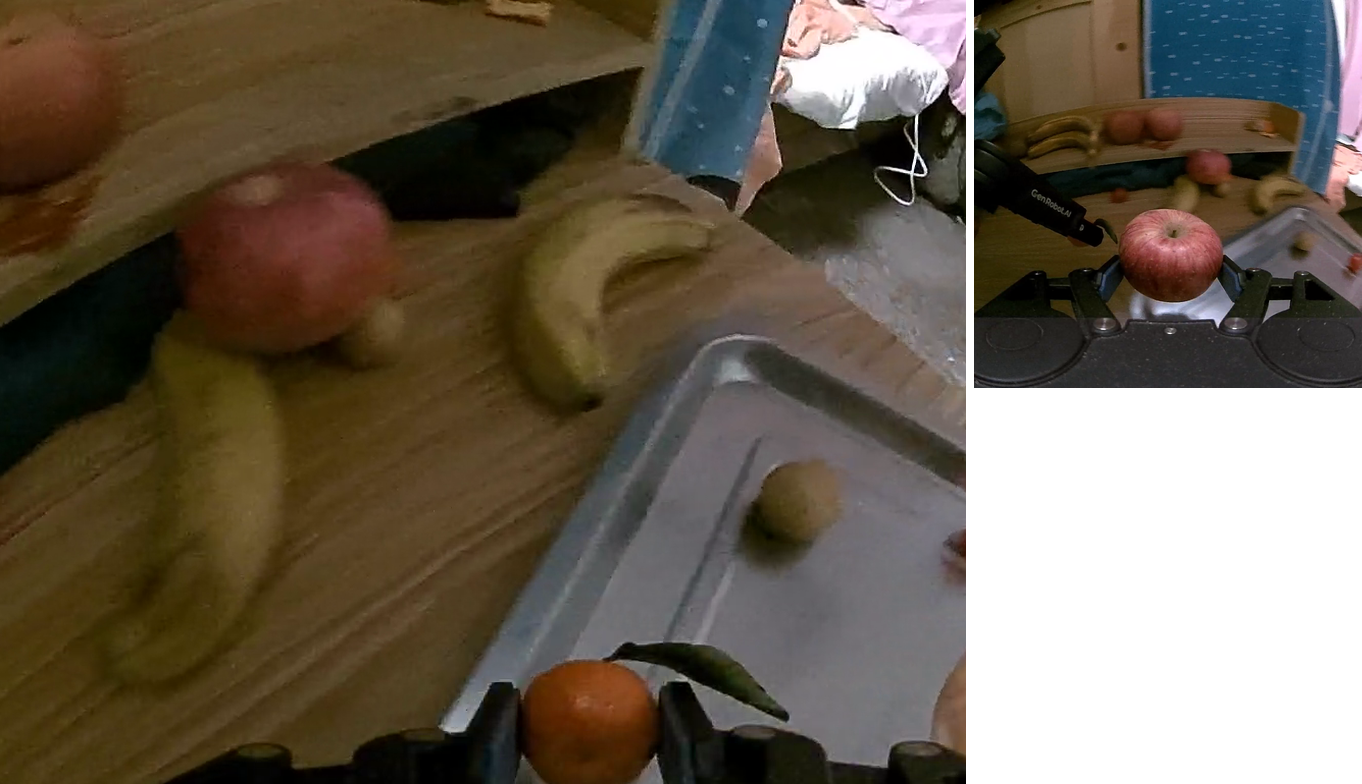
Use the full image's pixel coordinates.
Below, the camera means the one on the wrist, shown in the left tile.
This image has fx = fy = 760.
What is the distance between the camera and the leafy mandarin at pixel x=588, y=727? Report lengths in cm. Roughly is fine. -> 13 centimetres
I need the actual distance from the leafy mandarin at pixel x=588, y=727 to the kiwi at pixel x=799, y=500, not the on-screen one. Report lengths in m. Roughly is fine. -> 0.13 metres
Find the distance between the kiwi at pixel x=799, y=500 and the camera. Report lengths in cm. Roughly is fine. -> 23 centimetres
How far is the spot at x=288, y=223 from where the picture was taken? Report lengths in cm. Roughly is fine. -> 21 centimetres
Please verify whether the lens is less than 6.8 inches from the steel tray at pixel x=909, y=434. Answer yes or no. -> No
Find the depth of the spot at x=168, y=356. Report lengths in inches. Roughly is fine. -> 10 inches
